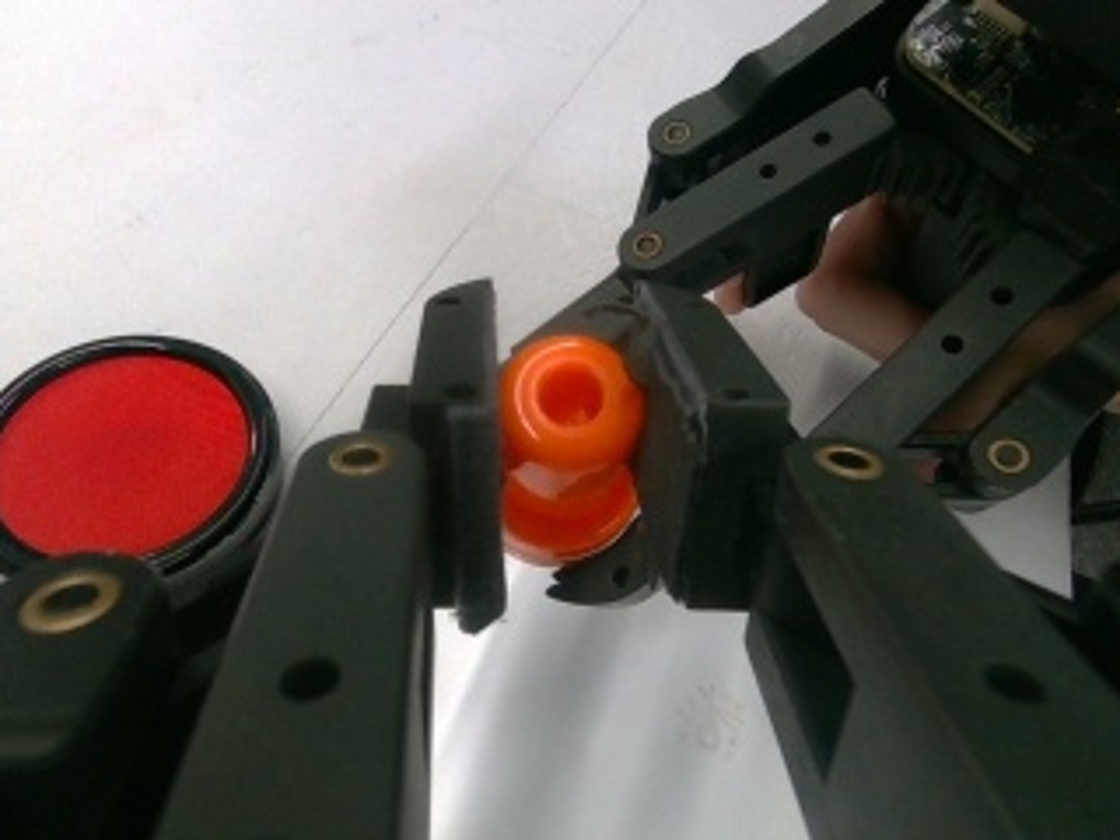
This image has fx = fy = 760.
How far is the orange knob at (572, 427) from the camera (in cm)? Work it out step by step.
Real size ≈ 2.9 cm
Edge pixels: (572, 337), (572, 558)
Size in pixels = 558 - 337 = 221 px
Depth = focal length × real size / size in pixels = 760 × 2.9 / 221 = 10.0 cm
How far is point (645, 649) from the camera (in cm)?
17.6
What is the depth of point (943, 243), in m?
0.155
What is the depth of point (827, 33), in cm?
13.4
